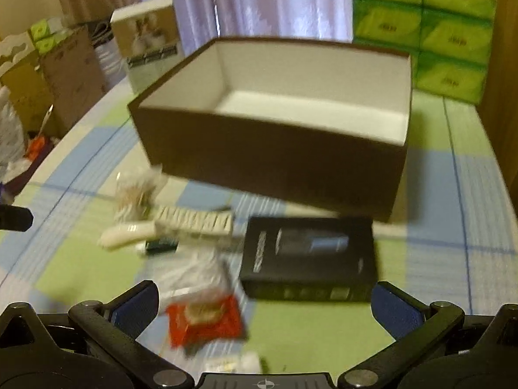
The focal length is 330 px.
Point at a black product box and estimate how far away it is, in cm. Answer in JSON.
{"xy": [303, 259], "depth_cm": 29.6}
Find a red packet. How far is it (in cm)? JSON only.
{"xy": [216, 320], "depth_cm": 28.3}
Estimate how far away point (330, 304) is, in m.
0.305
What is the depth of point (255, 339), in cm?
29.0
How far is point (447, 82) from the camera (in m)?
0.502
